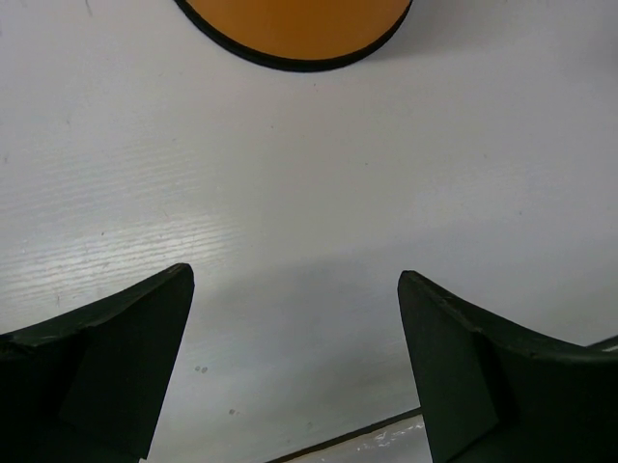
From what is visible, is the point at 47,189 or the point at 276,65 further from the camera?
the point at 276,65

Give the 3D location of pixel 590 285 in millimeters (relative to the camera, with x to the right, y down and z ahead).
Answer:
(267, 47, 356)

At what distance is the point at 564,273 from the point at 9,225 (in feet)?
1.52

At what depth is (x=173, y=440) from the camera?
0.28m

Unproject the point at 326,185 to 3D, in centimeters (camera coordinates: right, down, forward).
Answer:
(1.5, -4.1, 31.6)

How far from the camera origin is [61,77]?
0.933ft

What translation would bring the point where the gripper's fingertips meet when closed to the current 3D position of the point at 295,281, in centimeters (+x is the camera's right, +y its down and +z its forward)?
(-0.4, 2.0, 15.6)

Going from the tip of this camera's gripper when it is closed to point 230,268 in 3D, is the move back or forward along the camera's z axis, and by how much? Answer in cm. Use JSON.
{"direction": "forward", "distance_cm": 14.7}

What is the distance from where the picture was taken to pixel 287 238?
306 millimetres

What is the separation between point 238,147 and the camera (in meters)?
0.30

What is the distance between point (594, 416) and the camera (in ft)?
0.17

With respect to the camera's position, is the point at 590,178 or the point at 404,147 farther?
the point at 590,178

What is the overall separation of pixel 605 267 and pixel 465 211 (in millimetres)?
156

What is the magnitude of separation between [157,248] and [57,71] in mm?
154

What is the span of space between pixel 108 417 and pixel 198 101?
26.3cm

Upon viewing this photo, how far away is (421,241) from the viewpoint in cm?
32.8

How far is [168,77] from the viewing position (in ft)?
0.98

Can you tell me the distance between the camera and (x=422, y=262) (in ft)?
1.07

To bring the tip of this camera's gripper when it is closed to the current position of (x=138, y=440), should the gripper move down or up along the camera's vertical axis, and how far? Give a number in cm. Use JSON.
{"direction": "down", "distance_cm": 4.1}

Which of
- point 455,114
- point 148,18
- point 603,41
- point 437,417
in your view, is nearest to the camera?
point 437,417

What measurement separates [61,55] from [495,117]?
37.0 centimetres

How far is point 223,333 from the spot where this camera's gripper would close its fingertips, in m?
0.17

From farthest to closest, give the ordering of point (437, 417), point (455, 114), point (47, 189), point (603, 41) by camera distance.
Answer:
1. point (603, 41)
2. point (455, 114)
3. point (47, 189)
4. point (437, 417)

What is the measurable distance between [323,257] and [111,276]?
0.530 ft

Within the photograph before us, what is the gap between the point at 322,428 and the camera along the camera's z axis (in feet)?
0.98

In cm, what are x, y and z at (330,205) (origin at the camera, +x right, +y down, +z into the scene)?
(1.8, -2.4, 31.5)

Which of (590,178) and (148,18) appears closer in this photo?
(148,18)
